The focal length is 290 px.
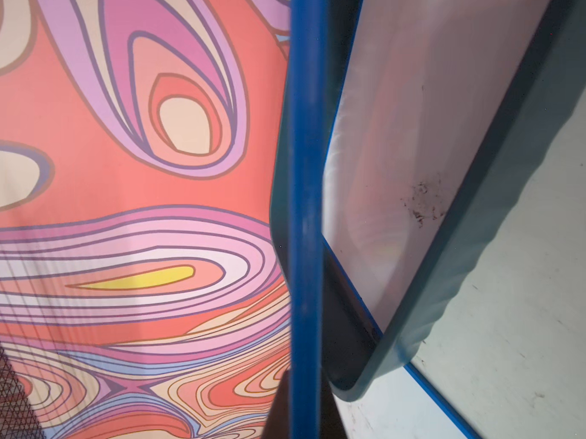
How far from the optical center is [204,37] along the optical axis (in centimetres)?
28.3

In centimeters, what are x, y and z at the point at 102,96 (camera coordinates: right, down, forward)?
(-18.2, -11.1, 28.6)

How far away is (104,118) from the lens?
0.295 metres

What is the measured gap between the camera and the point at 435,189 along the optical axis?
20.3 centimetres

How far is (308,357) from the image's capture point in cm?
5.7

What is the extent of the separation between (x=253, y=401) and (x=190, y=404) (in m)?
0.136

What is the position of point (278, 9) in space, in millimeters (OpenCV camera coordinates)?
(-13, -195, 288)

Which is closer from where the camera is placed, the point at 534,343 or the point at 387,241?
the point at 534,343

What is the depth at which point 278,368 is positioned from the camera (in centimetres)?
59.9

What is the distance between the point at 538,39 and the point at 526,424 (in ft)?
0.647

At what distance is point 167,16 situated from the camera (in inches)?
10.55

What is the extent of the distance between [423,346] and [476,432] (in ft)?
0.202

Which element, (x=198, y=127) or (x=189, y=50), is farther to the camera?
(x=198, y=127)

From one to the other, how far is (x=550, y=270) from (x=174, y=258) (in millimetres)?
393

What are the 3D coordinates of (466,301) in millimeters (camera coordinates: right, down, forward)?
(126, 56, 202)

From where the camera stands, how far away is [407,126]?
0.744 feet

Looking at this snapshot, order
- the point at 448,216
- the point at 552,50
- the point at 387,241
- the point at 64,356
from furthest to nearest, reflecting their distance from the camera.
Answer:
the point at 64,356 → the point at 387,241 → the point at 448,216 → the point at 552,50

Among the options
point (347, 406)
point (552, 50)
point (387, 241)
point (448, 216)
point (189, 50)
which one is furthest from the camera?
point (347, 406)

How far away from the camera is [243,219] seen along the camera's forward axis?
0.400m

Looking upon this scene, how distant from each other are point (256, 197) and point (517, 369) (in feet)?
1.013

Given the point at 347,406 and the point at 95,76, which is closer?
the point at 95,76

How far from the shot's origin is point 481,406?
0.193 meters

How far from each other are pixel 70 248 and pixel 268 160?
9.98 inches
